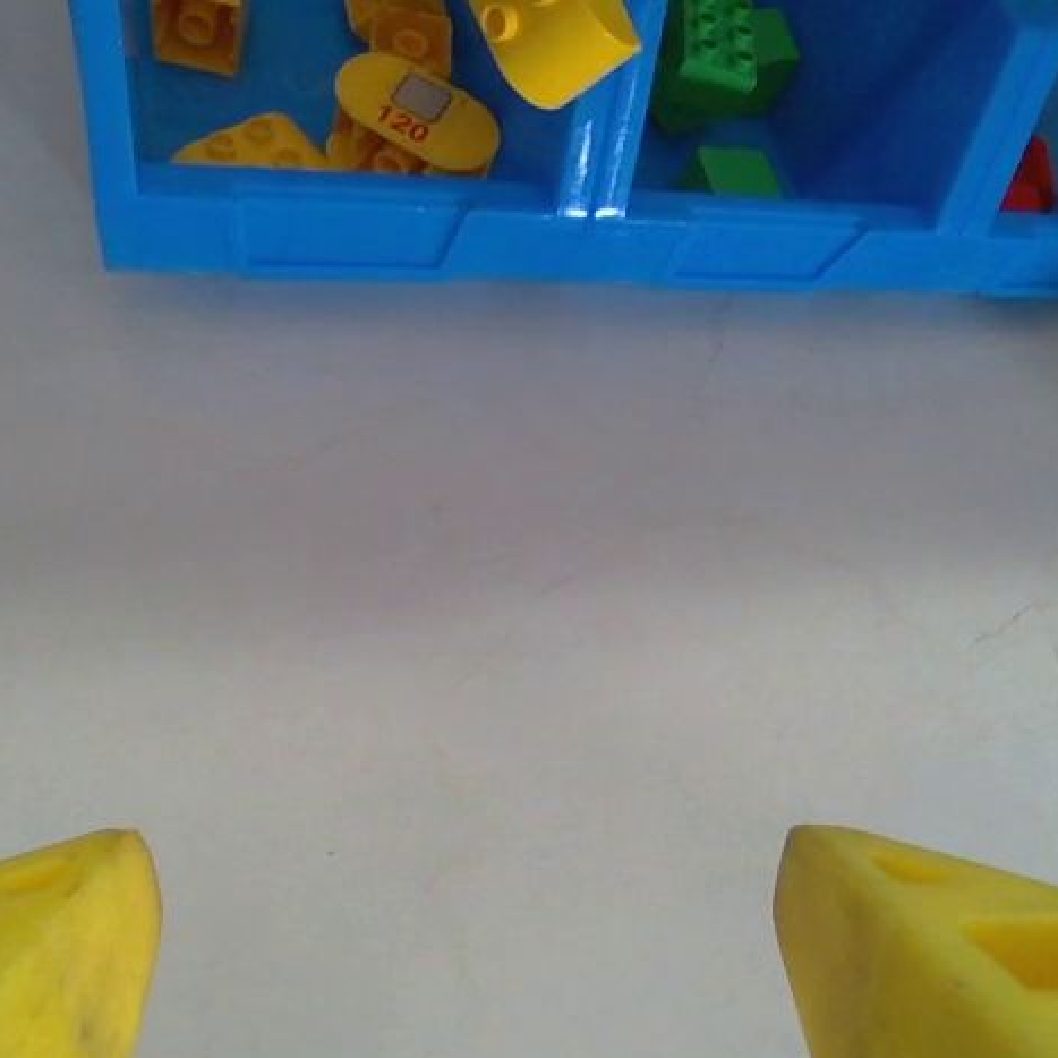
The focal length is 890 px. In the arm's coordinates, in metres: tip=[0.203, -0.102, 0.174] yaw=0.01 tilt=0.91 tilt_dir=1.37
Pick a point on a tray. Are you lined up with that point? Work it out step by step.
Tray: pixel (406, 239)
Spot straight below the gripper: (309, 920)
Offset right in the picture ~ 0.014 m
Offset up in the picture ~ 0.198 m
Picture right, in the arm's axes = (cos(yaw), sin(yaw)) = (cos(0.01), sin(0.01)) = (1.000, 0.010)
Picture up, in the arm's axes = (-sin(yaw), cos(yaw)) = (-0.010, 1.000)
Move = offset right * picture right + offset up * picture up = 0.014 * (1.000, 0.010) + 0.198 * (-0.010, 1.000) = (0.012, 0.198) m
New position = tip + move = (0.203, -0.102) + (0.012, 0.198) = (0.215, 0.096) m
Length of the move = sqrt(0.012**2 + 0.198**2) = 0.198 m
Lined up (within 0.02 m)? 0.198 >= 0.02, so no
